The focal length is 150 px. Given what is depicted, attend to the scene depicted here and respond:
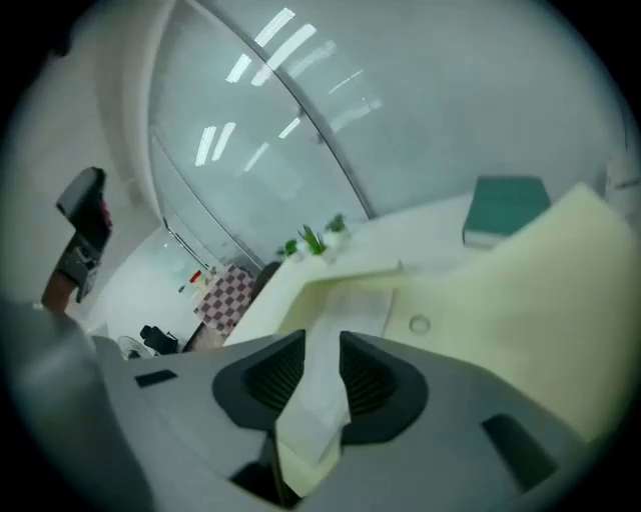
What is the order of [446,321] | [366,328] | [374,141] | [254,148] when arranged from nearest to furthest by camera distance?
[446,321] < [366,328] < [374,141] < [254,148]

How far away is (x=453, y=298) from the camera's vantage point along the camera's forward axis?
17.6 cm

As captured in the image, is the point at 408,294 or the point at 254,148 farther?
the point at 254,148

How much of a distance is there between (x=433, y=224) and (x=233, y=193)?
3.123 feet

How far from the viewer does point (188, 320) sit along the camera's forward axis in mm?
2493

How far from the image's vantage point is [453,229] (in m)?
0.27

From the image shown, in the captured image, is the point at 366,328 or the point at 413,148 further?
the point at 413,148

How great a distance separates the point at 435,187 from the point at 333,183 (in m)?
0.34

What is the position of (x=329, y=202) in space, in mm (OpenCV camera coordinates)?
(32, -203, 574)

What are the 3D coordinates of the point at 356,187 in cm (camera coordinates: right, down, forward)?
(11.9, -22.6, 48.0)

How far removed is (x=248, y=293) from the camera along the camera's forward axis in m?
1.35

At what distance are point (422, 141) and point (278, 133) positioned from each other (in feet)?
1.55

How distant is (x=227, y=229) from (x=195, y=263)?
2.88 m

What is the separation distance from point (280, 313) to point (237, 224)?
86.9 cm

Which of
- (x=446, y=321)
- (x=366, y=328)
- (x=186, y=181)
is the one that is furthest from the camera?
(x=186, y=181)

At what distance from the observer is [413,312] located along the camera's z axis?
0.20 meters

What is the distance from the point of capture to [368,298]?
27.5 cm

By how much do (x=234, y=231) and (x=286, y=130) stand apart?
88.2 cm

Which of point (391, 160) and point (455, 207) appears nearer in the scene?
point (455, 207)

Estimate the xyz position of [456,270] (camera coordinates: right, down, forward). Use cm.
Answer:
(22.7, 2.7, 20.3)

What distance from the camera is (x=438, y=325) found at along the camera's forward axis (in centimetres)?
16.5

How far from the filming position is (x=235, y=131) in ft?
1.64

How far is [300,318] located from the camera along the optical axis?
28.6 cm
